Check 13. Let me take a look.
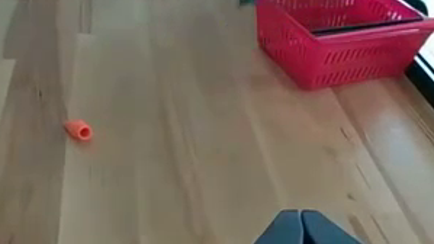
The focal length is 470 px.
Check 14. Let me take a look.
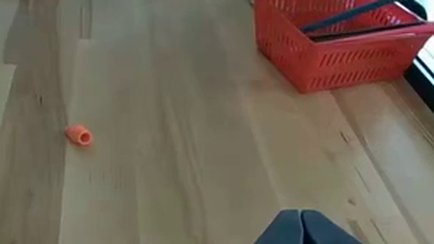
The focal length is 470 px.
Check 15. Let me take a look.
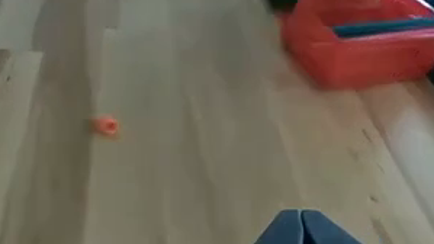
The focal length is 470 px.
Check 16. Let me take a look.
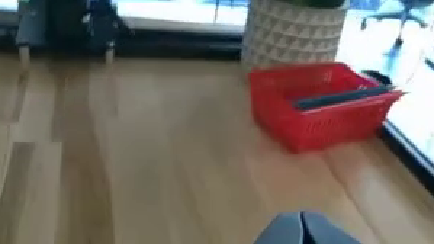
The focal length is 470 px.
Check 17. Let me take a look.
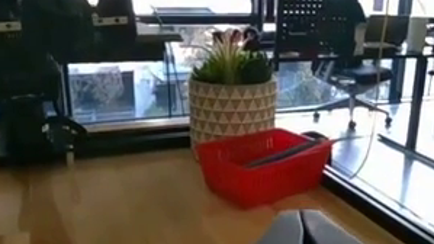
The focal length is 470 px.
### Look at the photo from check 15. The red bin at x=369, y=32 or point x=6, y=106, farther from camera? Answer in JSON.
{"answer": "red bin at x=369, y=32"}

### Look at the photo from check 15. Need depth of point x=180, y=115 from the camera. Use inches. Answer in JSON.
{"answer_in": 14.2}

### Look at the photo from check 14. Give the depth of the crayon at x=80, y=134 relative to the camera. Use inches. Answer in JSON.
{"answer_in": 13.1}

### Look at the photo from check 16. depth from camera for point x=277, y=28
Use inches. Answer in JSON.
{"answer_in": 23.2}

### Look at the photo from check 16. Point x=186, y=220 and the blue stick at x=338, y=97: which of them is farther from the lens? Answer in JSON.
{"answer": "blue stick at x=338, y=97"}

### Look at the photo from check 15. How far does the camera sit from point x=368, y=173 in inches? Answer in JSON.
{"answer_in": 13.3}

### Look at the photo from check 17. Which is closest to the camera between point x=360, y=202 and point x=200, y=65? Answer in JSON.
{"answer": "point x=360, y=202"}

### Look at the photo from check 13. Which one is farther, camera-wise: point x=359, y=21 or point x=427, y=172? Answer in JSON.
{"answer": "point x=359, y=21"}

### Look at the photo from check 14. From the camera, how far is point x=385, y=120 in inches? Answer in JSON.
{"answer_in": 16.0}

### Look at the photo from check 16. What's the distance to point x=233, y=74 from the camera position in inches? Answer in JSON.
{"answer_in": 26.7}

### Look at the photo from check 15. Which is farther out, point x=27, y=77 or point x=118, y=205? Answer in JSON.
{"answer": "point x=27, y=77"}

